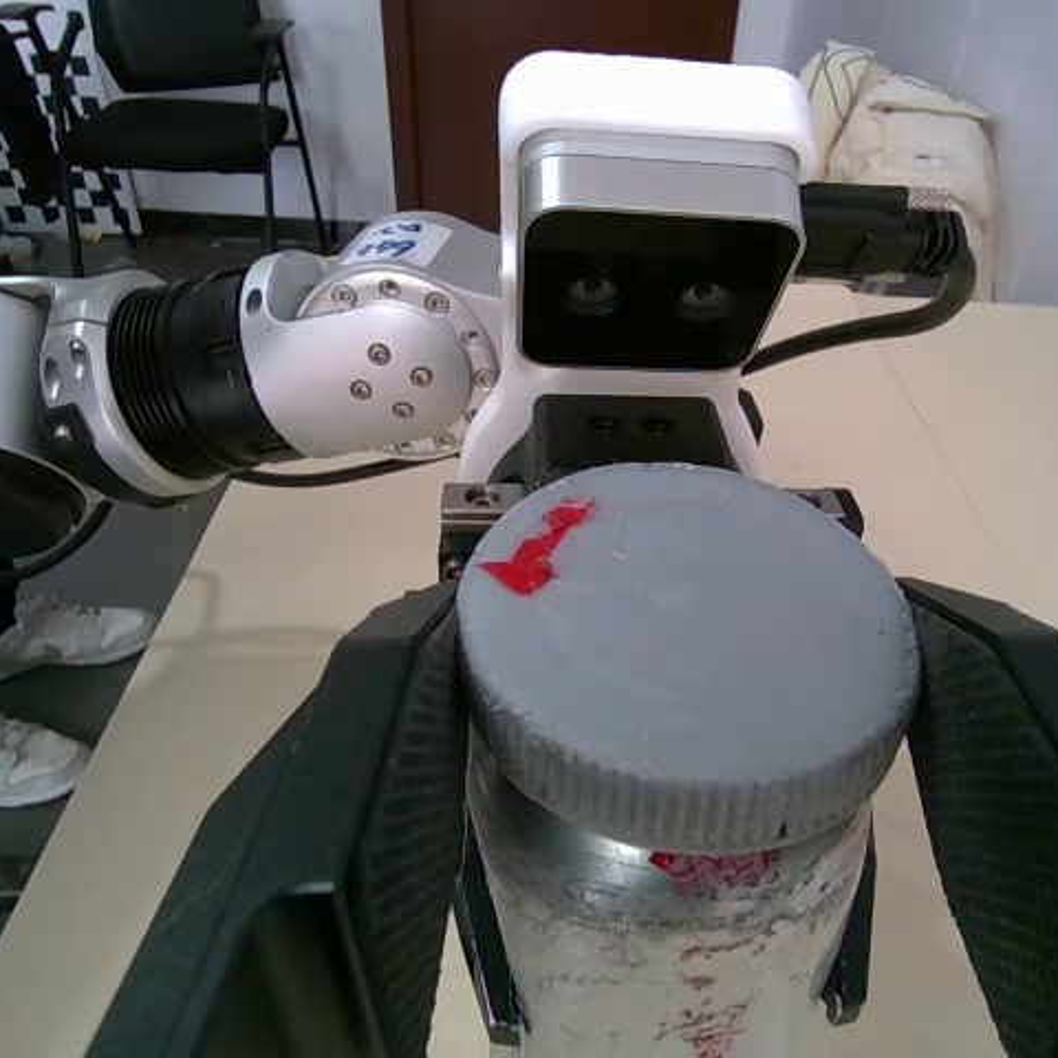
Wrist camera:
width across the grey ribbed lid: 2 in.
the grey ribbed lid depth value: 3 in.
